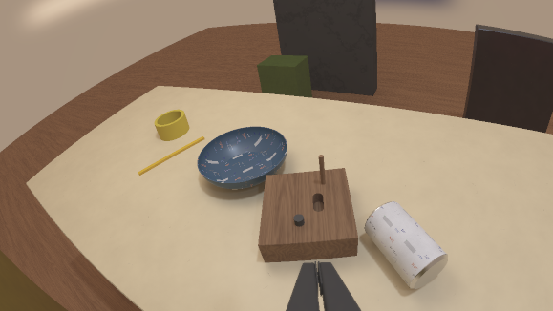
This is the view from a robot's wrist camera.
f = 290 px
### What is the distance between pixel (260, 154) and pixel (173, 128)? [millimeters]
274 mm

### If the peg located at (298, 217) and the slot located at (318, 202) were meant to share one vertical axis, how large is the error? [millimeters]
49 mm

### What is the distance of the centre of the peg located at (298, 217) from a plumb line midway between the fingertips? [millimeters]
193 mm

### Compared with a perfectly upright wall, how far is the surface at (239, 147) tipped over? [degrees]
54°

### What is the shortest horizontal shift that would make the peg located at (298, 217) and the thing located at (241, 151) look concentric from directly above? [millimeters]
228 mm

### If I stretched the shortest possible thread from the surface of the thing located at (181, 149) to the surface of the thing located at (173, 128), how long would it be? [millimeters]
64 mm

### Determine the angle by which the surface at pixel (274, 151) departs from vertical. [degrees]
53°

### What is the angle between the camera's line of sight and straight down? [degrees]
54°

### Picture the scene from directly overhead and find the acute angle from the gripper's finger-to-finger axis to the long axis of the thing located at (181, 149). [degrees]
42°

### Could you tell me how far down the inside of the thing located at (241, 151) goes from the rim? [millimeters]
44 mm

